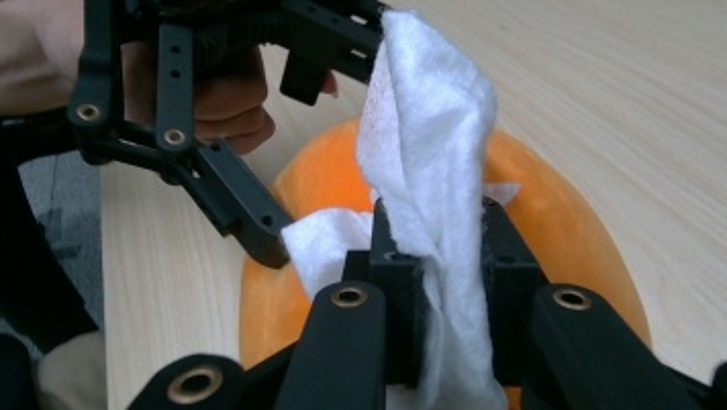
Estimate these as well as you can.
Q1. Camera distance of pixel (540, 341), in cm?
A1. 6.5 centimeters, roughly.

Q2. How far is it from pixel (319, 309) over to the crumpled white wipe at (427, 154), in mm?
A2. 33 millimeters

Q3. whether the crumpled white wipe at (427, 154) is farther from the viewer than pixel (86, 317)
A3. Nope

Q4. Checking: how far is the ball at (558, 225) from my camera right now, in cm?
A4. That's 10.7 centimeters.

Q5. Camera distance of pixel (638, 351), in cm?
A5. It's 5.5 centimeters away.

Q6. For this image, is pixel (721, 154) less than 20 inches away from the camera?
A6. Yep

